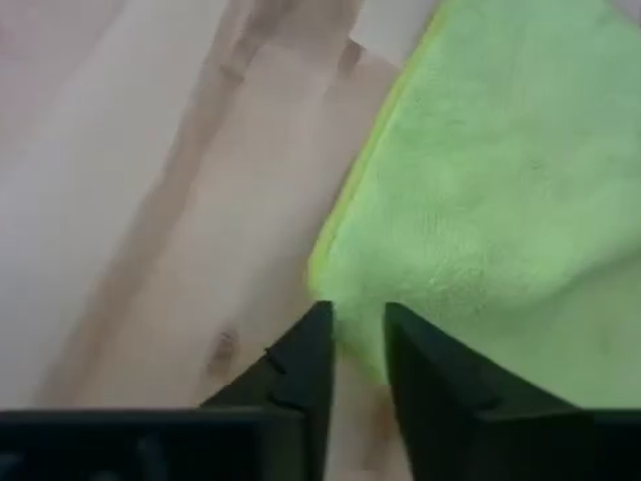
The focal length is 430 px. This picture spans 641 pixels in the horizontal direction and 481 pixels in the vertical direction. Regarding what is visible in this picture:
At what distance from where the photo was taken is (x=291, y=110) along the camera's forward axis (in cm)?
18.3

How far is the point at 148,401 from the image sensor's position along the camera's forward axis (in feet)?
0.455

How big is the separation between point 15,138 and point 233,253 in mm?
83

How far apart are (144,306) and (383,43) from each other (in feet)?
0.530

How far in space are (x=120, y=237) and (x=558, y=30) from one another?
25.9 cm

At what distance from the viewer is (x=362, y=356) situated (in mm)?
161

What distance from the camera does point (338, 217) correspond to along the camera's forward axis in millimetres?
173

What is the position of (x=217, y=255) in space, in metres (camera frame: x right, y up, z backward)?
(-0.038, -0.006, -0.157)

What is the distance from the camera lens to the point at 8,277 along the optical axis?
13.5cm

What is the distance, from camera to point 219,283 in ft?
0.509

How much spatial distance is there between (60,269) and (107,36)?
91 mm

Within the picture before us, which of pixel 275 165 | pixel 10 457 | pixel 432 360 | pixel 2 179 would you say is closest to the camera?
pixel 10 457

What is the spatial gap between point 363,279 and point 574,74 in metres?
0.183

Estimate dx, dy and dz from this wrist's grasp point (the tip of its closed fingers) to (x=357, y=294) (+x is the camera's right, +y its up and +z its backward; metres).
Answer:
(0.004, -0.001, -0.058)

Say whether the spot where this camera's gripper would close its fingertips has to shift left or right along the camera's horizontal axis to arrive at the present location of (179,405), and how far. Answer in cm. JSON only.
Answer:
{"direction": "left", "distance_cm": 5.6}

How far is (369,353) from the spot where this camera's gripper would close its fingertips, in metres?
0.058

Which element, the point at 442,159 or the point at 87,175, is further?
the point at 442,159

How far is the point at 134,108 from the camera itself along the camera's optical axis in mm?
161

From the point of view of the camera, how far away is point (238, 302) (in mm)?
156

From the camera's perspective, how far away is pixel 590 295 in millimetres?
207

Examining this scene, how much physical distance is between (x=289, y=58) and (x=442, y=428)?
0.167 meters

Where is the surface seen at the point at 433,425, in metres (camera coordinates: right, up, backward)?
(0.019, -0.031, -0.071)

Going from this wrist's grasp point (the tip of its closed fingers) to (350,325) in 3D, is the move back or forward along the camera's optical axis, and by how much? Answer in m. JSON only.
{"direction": "forward", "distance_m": 0.055}

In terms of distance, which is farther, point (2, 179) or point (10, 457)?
point (2, 179)

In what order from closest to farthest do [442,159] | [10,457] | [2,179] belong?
1. [10,457]
2. [2,179]
3. [442,159]

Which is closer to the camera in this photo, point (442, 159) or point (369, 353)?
point (369, 353)

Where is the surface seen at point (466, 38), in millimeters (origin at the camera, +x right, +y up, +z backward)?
(76, 105, -224)
